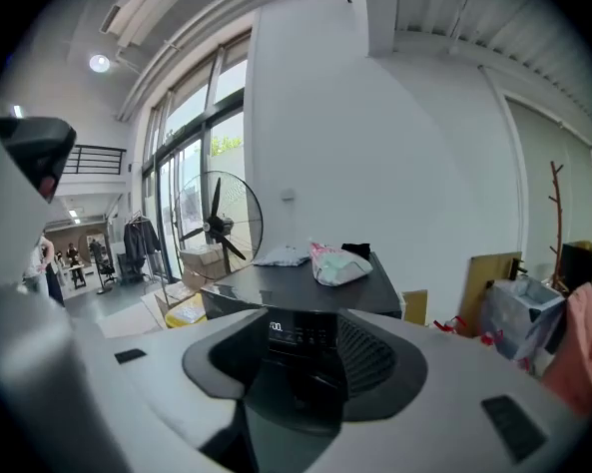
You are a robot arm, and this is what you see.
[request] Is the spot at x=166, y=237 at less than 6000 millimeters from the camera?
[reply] Yes
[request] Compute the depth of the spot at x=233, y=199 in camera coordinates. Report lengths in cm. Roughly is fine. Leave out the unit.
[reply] 132
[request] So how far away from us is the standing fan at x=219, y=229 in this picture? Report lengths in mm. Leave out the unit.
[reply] 1098
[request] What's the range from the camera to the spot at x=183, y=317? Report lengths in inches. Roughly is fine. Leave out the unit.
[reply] 31
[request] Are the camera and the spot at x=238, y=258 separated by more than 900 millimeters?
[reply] Yes
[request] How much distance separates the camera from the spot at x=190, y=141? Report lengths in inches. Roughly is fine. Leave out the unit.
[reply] 83
